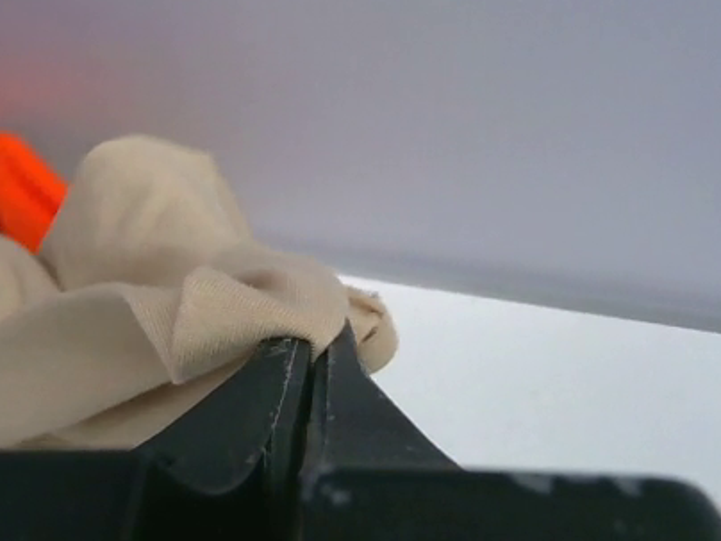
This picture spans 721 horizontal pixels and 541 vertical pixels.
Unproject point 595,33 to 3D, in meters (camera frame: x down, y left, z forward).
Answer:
(-0.135, -0.134, 0.399)

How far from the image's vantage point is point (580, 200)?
0.556 metres

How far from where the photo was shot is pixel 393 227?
564mm

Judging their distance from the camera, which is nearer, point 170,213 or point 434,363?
point 170,213

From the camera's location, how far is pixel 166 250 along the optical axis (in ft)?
0.610

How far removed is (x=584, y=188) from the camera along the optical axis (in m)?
0.541

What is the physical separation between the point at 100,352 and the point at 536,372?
0.553 metres

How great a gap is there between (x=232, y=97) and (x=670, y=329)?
55.9cm

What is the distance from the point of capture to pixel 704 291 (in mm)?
739

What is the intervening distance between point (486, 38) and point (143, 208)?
0.269m

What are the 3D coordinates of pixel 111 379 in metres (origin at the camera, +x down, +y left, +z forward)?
(0.024, 0.055, 0.154)

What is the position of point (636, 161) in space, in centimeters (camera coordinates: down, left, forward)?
(-8.0, -20.2, 51.6)

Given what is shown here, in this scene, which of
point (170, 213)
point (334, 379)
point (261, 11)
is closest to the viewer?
point (334, 379)

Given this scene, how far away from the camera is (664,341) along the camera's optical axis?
29.40 inches

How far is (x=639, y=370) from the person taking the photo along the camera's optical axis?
711mm

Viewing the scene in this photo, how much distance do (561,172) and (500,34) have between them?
6.10 inches

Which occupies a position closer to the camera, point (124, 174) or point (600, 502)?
point (600, 502)

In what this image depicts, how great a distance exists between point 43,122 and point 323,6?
0.622ft

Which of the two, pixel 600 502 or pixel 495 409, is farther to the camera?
pixel 495 409

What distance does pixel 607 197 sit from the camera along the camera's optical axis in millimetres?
554

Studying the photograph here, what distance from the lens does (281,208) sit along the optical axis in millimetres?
526

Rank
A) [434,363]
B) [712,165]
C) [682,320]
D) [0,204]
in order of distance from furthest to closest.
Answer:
1. [682,320]
2. [434,363]
3. [712,165]
4. [0,204]

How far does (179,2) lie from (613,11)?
234mm
